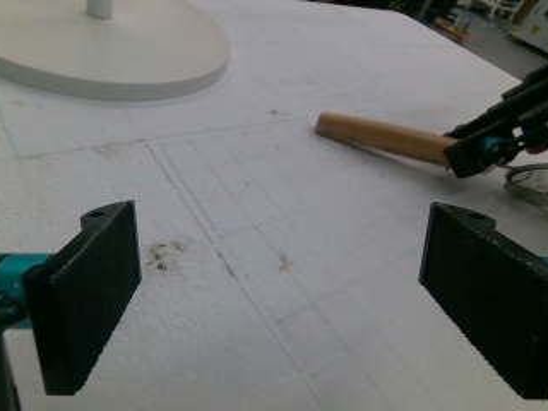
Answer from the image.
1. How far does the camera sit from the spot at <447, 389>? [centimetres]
16.0
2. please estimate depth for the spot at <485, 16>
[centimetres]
373.7
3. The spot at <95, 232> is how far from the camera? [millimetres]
78
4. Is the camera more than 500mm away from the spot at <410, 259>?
No
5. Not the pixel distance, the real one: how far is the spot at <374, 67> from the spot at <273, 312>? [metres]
0.365
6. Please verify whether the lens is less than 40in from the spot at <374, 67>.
Yes
